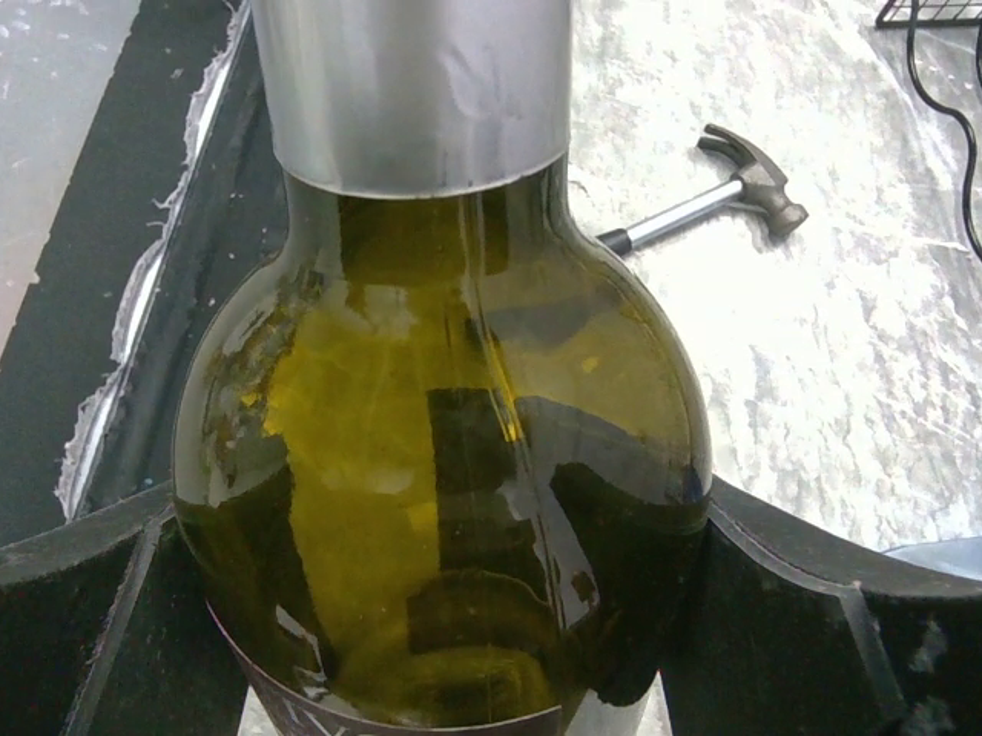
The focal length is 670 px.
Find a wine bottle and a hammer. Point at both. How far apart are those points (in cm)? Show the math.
Wine bottle: pixel (442, 474), depth ≈ 6.8 cm
Hammer: pixel (755, 187), depth ≈ 31.8 cm
Difference across the image ≈ 16.5 cm
Depth difference = 31.8 - 6.8 = 25.0 cm
Total distance = sqrt(difference across the image^2 + depth difference^2) = sqrt(16.5^2 + 25.0^2) = 30.0 cm
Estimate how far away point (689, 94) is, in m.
0.350
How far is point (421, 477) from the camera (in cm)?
6.7
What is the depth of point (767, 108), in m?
0.350
